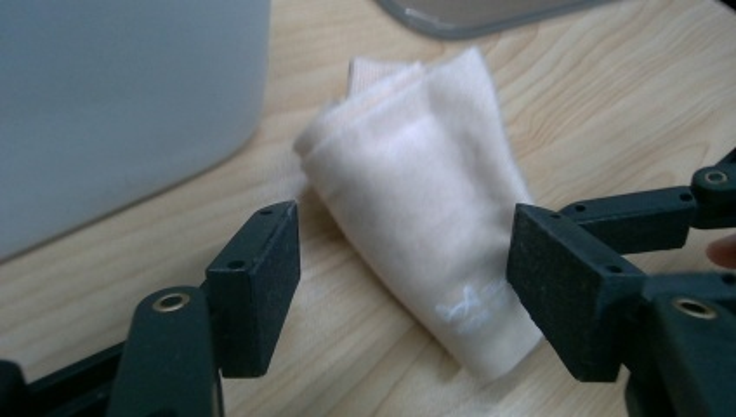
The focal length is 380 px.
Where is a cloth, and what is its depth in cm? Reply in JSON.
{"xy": [417, 198], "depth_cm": 9.6}
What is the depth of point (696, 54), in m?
0.278
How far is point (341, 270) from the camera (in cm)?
12.3
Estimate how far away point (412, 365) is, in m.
0.113
